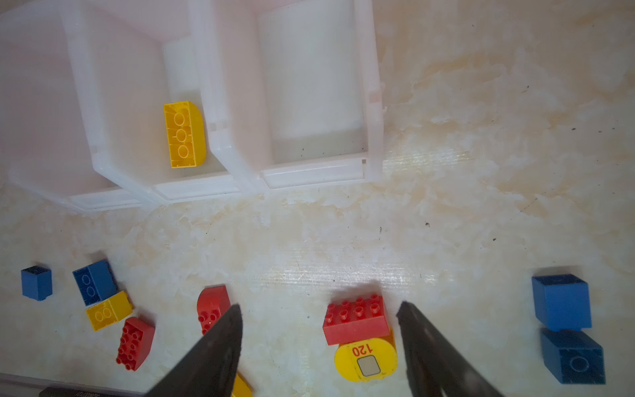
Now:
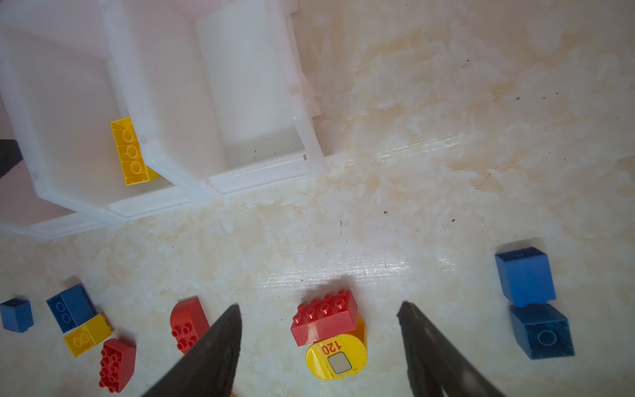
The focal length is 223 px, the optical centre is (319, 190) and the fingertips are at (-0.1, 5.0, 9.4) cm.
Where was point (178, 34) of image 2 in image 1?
[246, 28]
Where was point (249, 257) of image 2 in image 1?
[283, 252]
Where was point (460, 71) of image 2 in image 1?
[519, 96]
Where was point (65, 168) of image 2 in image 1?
[123, 145]
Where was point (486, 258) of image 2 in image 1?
[522, 279]
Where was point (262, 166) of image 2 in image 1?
[320, 165]
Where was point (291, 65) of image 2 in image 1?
[375, 73]
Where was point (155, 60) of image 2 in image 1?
[231, 51]
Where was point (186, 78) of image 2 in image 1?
[249, 71]
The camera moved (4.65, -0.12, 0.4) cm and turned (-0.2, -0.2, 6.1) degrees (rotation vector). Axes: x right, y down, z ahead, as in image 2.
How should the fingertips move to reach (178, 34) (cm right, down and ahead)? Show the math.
Same point in image 1: (246, 28)
Lens distortion: small
With the camera's turn undone = (246, 28) rotated by (0.2, 0.2, -6.1) degrees = (230, 36)
Parallax in x = 230 - 178 = 52 px
Pixels from centre = 230 - 319 = -89 px
Depth = (focal length × move right - pixels from centre × move ahead) / parallax = (223 × 4.65 - (-89) × 0.4) / 52 = (1036.95 - (-35.6)) / 52 = 1072.55 / 52 = 20.6 cm
Right of the camera ≈ -13.2 cm
Down from the camera ≈ -13.6 cm
From the fingertips = (right, down, depth) - fingertips = (-13.2, -13.6, 20.6) - (-0.1, 5.0, 9.4) = (-13.1, -18.6, 11.2) cm
Between the fingers? no
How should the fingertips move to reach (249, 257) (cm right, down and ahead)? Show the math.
Same point in image 1: (283, 252)
Lens distortion: small
With the camera's turn undone = (283, 252) rotated by (0.2, 0.2, -6.1) degrees = (291, 255)
Parallax in x = 291 - 249 = 42 px
Pixels from centre = 291 - 319 = -28 px
Depth = (focal length × move right - pixels from centre × move ahead) / parallax = (223 × 4.65 - (-28) × 0.4) / 42 = (1036.95 - (-11.2)) / 42 = 1048.15 / 42 = 25.0 cm
Right of the camera ≈ -8.0 cm
Down from the camera ≈ 7.1 cm
From the fingertips = (right, down, depth) - fingertips = (-8.0, 7.1, 25.0) - (-0.1, 5.0, 9.4) = (-7.9, 2.1, 15.6) cm
Between the fingers? no
